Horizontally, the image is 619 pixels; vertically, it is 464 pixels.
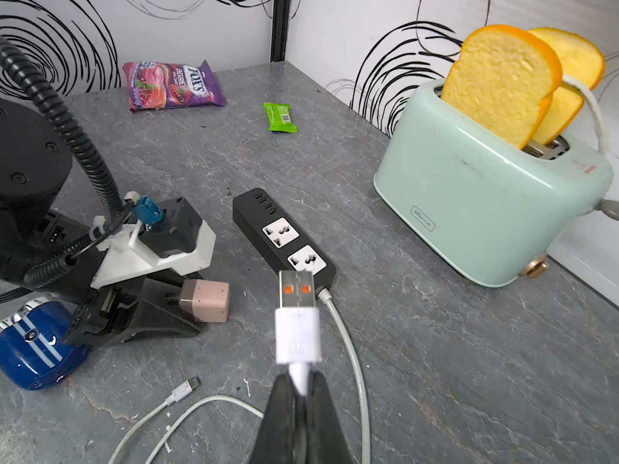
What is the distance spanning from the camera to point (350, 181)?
49.3 cm

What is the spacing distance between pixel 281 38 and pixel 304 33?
0.252 ft

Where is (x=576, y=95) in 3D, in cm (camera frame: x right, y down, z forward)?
(27.4, -13.2, 30.8)

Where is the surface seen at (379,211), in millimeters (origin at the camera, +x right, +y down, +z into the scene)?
(108, -31, 461)

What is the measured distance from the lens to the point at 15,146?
150 mm

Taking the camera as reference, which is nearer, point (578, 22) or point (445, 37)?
point (578, 22)

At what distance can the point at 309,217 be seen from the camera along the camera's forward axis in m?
0.426

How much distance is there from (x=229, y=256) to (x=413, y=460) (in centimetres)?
26.5

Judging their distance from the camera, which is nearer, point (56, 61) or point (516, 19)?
point (516, 19)

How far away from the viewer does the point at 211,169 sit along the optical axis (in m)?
0.451

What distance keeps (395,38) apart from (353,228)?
37.4 centimetres

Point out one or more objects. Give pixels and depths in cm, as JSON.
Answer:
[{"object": "electric shaver", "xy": [23, 354], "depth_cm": 23.5}, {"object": "black power strip", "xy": [281, 231], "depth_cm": 36.2}, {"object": "white USB plug", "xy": [297, 323], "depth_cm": 9.4}]

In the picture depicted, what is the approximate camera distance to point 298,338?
0.303 ft

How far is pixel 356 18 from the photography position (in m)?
0.593

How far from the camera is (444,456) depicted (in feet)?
0.905

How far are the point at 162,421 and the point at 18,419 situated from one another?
0.113 metres

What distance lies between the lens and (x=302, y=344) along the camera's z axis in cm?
9.2

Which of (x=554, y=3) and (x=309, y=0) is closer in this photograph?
(x=554, y=3)
